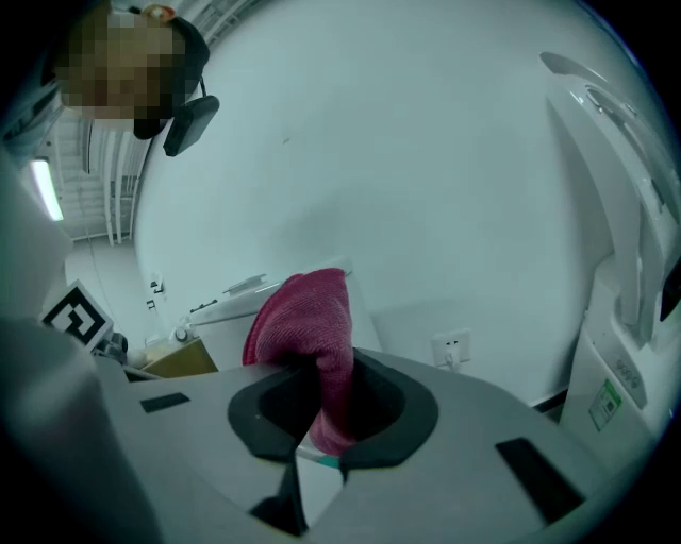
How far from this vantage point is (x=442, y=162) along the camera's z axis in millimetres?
236

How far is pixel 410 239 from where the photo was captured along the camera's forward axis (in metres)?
0.289

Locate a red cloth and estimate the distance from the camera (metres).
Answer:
(309, 318), 0.088 metres

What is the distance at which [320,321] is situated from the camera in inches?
3.48

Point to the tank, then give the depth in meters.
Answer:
(228, 308), 0.188 meters

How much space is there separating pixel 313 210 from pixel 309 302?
0.295 m

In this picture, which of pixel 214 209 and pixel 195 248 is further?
pixel 195 248

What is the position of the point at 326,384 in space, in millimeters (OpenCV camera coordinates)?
(-6, 66, 79)

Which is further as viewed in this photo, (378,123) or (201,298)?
(201,298)

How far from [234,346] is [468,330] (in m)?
0.439

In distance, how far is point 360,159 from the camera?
289mm

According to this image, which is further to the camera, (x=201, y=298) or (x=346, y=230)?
(x=201, y=298)

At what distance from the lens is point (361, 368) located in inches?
3.14

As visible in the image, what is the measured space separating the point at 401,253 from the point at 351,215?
0.126 m

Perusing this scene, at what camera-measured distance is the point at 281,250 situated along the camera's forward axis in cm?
40.3

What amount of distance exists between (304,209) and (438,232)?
285 millimetres

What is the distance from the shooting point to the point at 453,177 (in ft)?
0.771

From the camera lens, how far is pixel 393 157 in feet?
0.875

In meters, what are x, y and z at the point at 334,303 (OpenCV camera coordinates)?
(-0.002, 0.022, 0.097)
